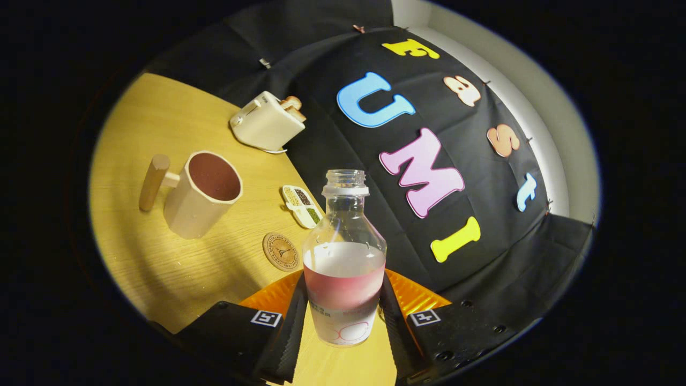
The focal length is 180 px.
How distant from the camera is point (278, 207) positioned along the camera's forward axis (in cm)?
39.3

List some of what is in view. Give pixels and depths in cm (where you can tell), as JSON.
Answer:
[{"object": "uncapped clear bottle", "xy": [344, 257]}, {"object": "wooden table", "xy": [161, 268]}, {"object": "round brown coaster", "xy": [280, 252], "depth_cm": 28.1}, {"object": "cream toaster", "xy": [267, 121], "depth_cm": 38.4}, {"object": "cream cup", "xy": [202, 194], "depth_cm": 10.9}, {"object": "small divided dish", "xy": [302, 205], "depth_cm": 46.8}]

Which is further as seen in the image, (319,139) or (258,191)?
(319,139)

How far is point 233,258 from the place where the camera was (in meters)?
0.192

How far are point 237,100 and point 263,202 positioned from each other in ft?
2.768

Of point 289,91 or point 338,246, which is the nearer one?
point 338,246

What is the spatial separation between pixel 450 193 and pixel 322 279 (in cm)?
75.7

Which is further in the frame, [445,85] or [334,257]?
[445,85]

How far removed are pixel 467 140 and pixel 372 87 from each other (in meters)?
0.534

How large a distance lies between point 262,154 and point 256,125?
0.155 metres

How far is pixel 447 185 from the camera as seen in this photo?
68.3 centimetres

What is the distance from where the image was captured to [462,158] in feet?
2.190

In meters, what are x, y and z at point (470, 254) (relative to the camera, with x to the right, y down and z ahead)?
(0.633, 0.324, 0.708)

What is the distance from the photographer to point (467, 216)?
0.691 meters

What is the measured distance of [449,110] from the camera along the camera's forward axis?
0.646 meters

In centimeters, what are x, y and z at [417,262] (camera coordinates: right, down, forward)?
(32.6, 34.0, 73.1)

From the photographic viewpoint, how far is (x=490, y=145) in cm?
65.0

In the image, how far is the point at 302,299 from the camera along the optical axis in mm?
101
